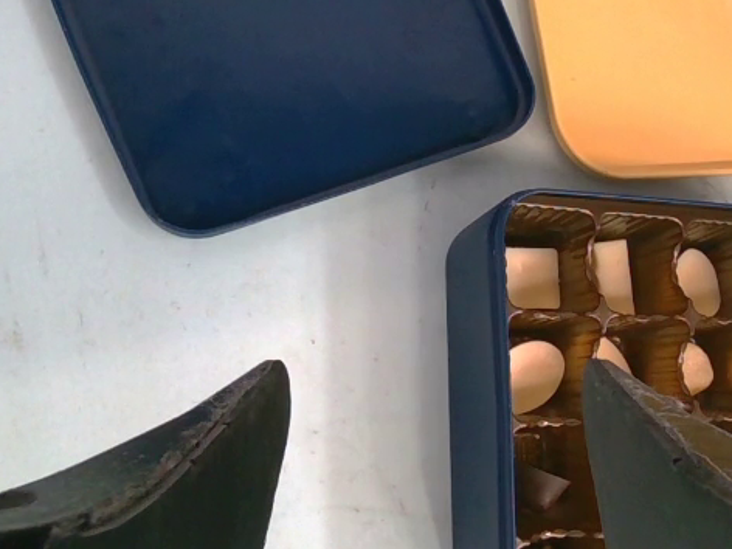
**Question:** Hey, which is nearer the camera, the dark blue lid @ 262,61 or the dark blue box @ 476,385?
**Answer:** dark blue box

